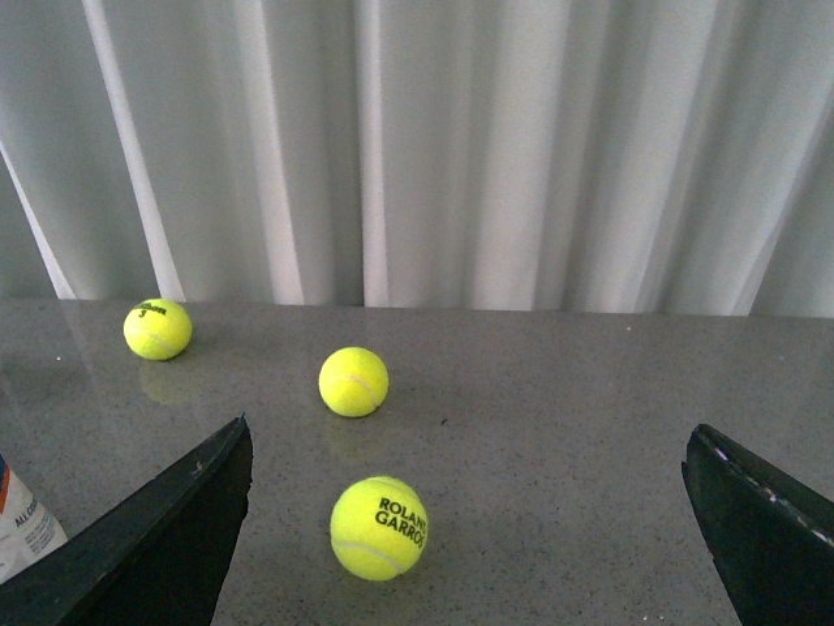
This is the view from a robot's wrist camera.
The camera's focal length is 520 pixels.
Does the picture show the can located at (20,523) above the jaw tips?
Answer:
Nope.
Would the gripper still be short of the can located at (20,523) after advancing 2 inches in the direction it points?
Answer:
yep
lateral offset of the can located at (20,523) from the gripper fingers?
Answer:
In the left-right direction, the can located at (20,523) is displaced from the claw by 246 millimetres to the left.
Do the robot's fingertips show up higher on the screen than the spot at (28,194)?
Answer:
Nope.
